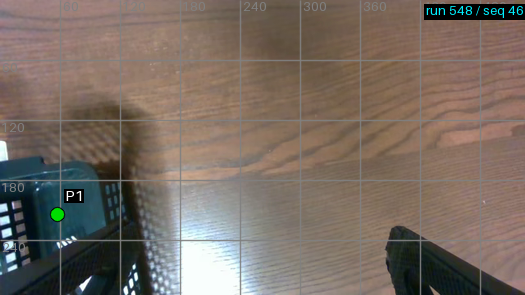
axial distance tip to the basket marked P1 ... 16.3 cm
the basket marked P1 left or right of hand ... left
